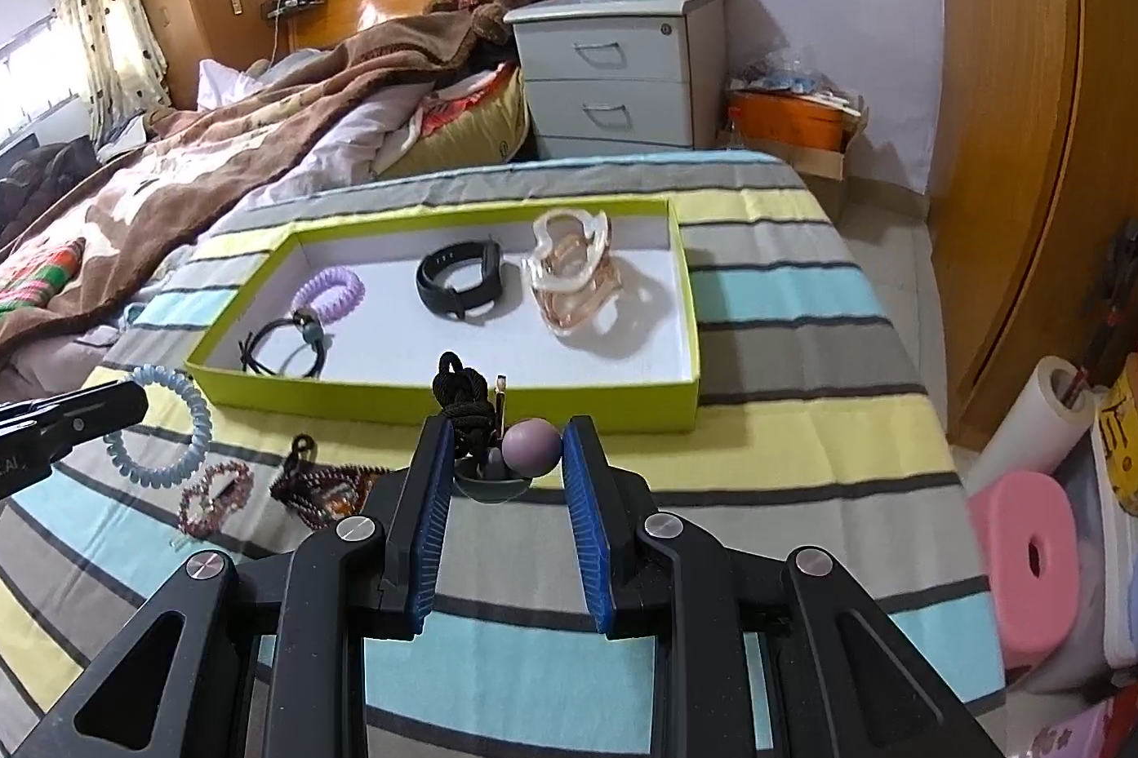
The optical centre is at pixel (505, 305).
Operator: What is the 3D position of the smooth mauve bead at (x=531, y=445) relative to the camera, given as x, y, z in centimeters with axes x right, y down, z forward?
Robot: (0.7, 3.3, 11.7)
Operator: Compute the position of the black wristband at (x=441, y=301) relative to the camera in centimeters. Axis convention: x right, y down, z forward.
Robot: (-3.6, -0.3, 28.8)
